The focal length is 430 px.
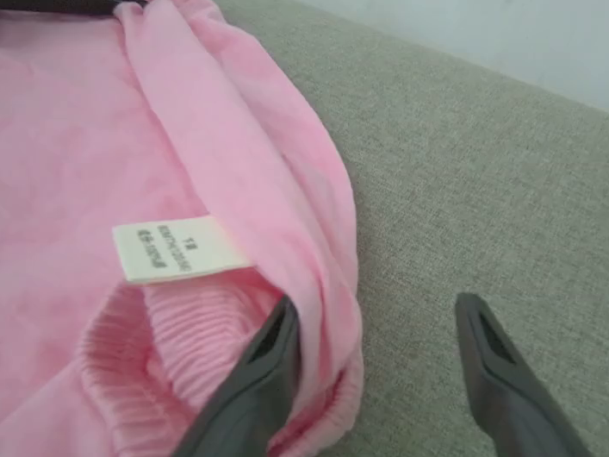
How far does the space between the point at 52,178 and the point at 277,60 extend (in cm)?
14.1

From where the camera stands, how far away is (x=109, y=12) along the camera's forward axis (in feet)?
0.92

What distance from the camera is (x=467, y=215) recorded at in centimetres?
17.8

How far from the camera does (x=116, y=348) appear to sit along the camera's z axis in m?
0.12

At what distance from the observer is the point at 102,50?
24.8 centimetres

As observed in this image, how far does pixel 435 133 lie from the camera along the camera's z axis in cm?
21.6

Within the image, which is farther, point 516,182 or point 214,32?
point 214,32

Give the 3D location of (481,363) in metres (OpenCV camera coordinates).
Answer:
(0.035, 0.027, 0.080)

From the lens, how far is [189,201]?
0.17 metres

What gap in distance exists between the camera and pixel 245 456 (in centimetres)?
6.9

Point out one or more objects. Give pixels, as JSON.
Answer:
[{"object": "gathered waistband", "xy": [177, 348]}]

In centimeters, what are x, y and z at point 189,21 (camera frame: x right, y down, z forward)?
(-6.5, -12.1, 27.0)

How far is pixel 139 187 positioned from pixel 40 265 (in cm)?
4.3

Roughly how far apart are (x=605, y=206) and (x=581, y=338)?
0.08m

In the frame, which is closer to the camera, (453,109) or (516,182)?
(516,182)

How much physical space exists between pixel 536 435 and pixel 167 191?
149 mm

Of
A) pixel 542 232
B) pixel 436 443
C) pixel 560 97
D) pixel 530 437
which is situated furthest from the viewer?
pixel 560 97

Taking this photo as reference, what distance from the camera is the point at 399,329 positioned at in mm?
145
